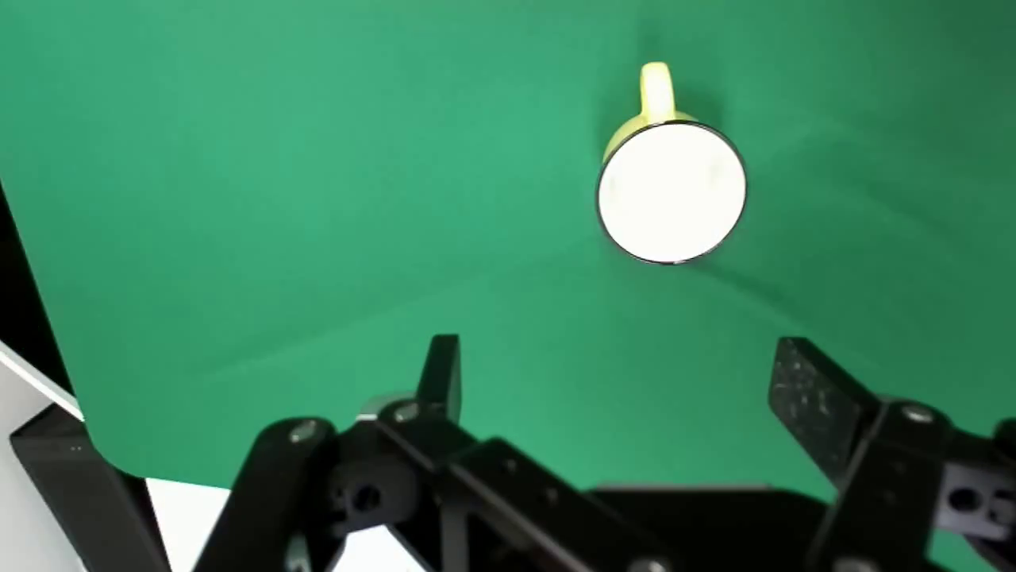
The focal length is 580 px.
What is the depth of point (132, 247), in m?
0.548
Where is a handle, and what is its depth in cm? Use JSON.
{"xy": [657, 88], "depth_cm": 36.6}
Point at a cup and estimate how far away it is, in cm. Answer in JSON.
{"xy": [671, 187], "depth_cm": 38.4}
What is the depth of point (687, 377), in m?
0.534
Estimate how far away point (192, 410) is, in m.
0.631
